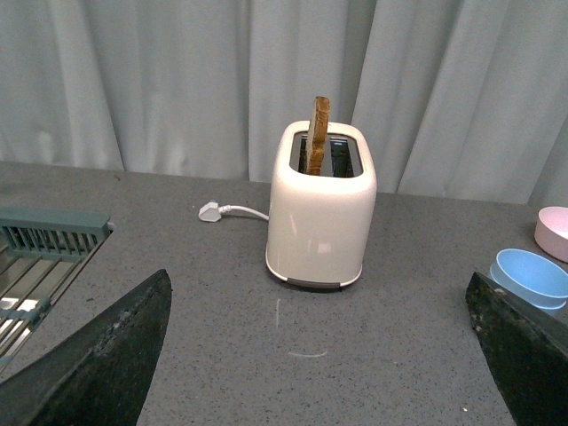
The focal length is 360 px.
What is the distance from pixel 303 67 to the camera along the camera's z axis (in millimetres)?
620

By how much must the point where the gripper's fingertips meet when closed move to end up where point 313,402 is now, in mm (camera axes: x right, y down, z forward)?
(21, 171, 261)

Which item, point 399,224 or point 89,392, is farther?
point 399,224

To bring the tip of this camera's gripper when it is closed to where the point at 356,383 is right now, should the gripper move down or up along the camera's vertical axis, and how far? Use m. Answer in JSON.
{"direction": "down", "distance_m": 0.161}

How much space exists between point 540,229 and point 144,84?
2.486ft

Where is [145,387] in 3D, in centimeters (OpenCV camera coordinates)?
(-3.4, 4.1, 8.6)

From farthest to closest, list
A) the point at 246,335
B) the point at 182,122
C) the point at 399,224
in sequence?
the point at 182,122 > the point at 399,224 > the point at 246,335

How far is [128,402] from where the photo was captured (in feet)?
0.258

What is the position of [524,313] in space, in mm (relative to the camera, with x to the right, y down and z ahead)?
(54, 22, 79)

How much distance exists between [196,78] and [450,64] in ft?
1.431

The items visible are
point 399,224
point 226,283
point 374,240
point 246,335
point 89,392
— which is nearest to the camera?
point 89,392

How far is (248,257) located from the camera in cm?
54.2

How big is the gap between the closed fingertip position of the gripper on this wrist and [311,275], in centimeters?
37.2

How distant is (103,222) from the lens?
0.595m

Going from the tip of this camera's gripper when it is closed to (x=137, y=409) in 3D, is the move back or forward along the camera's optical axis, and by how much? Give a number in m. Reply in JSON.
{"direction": "back", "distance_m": 0.019}

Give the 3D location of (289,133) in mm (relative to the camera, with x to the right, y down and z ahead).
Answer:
(9, -124, 520)

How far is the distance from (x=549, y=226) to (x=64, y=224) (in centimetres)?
80.6

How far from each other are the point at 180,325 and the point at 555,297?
442 mm

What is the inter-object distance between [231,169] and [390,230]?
1.145 ft

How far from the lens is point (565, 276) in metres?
0.438

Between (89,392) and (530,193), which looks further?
(530,193)

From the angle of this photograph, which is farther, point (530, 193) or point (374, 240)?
point (530, 193)

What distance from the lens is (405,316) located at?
18.16 inches

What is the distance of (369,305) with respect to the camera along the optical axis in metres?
0.474

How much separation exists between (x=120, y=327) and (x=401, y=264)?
0.525 m

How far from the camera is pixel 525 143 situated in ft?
2.134

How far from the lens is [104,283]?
0.486 meters
